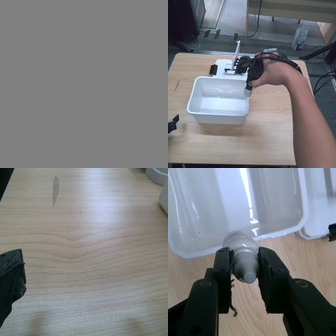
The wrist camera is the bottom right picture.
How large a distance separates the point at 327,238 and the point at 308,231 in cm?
7.1

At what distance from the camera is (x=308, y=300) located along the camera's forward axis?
0.06 m

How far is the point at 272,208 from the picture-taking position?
307mm

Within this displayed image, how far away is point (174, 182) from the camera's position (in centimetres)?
26.9

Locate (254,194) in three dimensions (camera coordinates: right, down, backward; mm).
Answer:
(4, -114, -303)

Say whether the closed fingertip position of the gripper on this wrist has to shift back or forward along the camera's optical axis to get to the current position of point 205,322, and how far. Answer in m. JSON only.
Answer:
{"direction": "back", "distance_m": 0.064}

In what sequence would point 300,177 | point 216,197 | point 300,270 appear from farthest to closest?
1. point 300,270
2. point 216,197
3. point 300,177

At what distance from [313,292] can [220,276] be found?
0.04m

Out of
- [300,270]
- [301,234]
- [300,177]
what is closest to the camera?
[300,177]

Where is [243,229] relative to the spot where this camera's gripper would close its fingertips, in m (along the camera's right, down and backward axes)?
(-0.013, -0.053, -0.200)

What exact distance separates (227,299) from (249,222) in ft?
0.81

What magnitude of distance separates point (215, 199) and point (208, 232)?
67mm

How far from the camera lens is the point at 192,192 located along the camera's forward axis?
280 mm

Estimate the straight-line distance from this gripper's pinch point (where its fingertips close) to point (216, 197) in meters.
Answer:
0.22

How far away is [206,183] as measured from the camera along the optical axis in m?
0.28

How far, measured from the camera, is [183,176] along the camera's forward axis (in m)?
0.27

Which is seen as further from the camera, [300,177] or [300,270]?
[300,270]

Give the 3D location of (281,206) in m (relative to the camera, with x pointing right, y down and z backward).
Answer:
(0.051, -0.082, -0.282)

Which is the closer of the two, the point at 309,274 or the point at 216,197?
the point at 216,197

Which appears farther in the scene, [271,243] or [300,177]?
[271,243]

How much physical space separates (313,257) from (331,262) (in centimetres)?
4.7

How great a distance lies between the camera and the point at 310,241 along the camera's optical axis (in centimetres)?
34.9

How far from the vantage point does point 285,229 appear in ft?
0.65

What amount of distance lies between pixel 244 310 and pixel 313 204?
267mm

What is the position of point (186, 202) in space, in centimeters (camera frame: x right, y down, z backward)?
(-12.7, -9.6, -28.1)

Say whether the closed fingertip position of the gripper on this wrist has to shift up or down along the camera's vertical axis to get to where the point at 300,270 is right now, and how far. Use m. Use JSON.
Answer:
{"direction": "down", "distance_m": 0.035}

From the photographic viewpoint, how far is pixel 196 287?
6.6 centimetres
